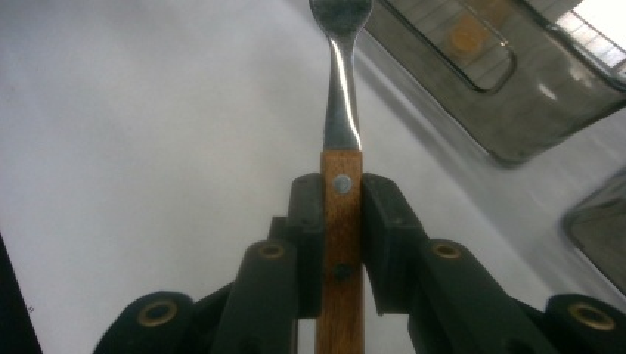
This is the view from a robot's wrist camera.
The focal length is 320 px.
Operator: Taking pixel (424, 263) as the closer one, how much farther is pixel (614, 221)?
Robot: 0.06 m.
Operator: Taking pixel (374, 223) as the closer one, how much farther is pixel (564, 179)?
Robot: 0.08 m.
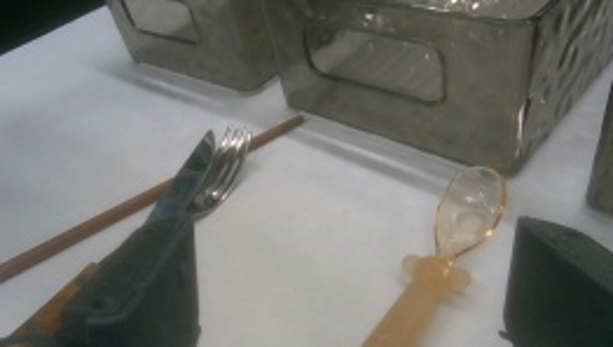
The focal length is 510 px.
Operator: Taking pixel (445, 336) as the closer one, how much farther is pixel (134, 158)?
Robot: 0.13 m.
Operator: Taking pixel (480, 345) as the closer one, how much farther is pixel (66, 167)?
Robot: 0.14 m.
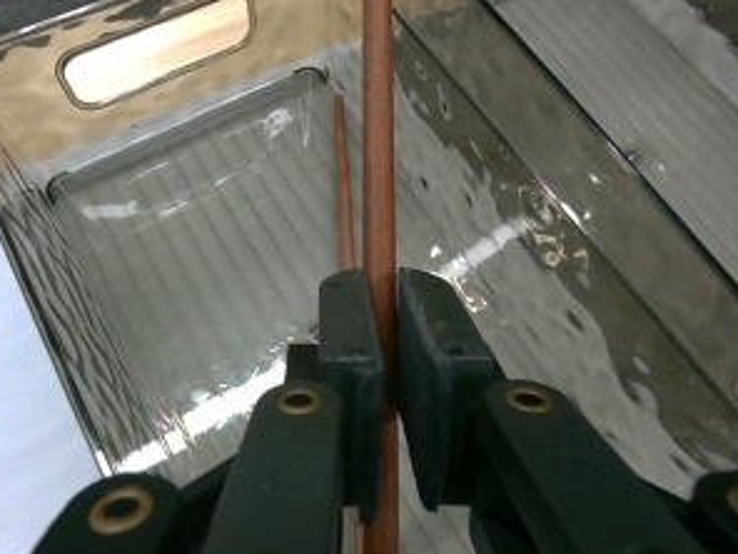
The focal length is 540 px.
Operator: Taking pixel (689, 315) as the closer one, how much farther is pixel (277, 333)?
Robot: 0.04 m.
